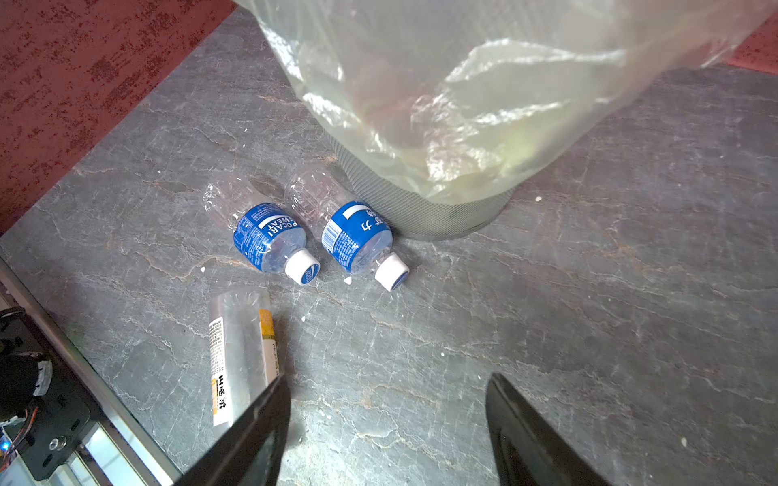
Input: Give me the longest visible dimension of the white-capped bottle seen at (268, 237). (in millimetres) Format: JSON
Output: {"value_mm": 164}
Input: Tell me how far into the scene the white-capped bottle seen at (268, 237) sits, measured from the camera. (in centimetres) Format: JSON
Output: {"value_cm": 28.0}
